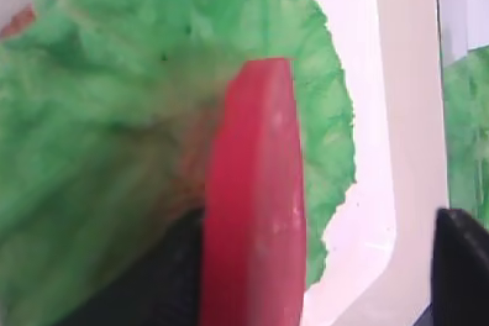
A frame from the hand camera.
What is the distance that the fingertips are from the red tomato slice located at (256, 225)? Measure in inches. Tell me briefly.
0.8 inches, roughly.
